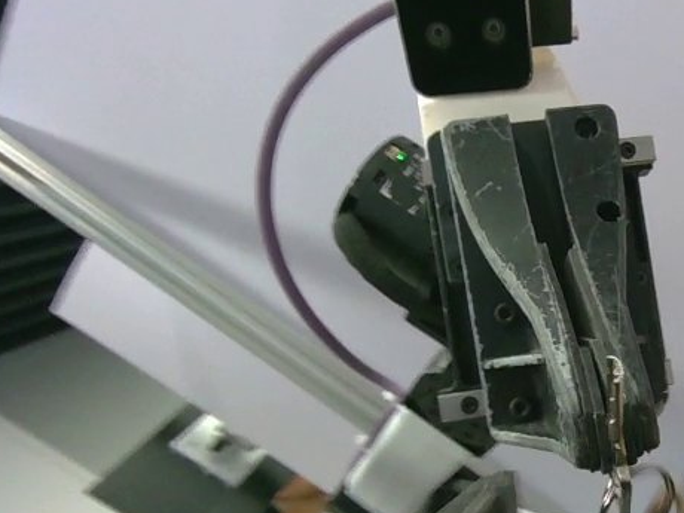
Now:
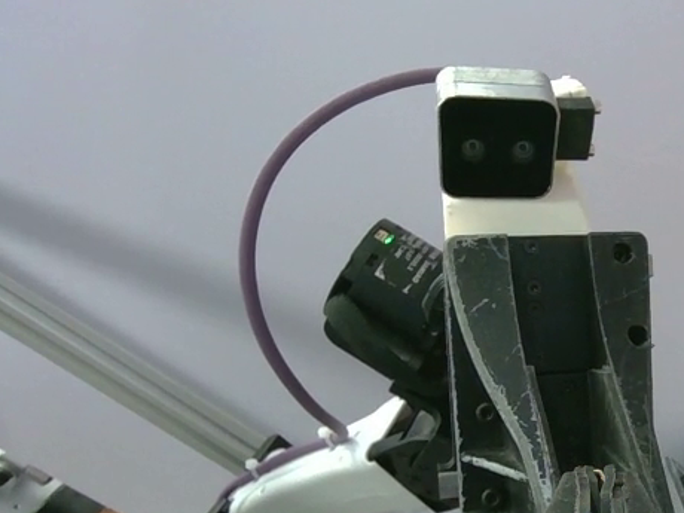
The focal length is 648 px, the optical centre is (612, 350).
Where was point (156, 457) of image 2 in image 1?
[331, 429]
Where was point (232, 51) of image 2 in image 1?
[362, 43]
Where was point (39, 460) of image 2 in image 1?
[245, 431]
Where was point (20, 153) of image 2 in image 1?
[204, 159]
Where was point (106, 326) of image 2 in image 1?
[276, 309]
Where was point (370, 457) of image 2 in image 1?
moved
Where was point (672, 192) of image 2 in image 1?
out of view
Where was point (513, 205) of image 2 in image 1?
moved
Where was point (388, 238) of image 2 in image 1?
moved
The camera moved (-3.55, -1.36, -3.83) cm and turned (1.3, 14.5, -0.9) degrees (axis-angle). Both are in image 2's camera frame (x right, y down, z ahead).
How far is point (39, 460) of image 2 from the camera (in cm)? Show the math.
Match in image 1: (245, 431)
Lens distortion: too large to triangulate
Depth ≈ 90.2 cm
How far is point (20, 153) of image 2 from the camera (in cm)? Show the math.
Match in image 1: (204, 159)
Lens distortion: too large to triangulate
Depth ≈ 58.6 cm
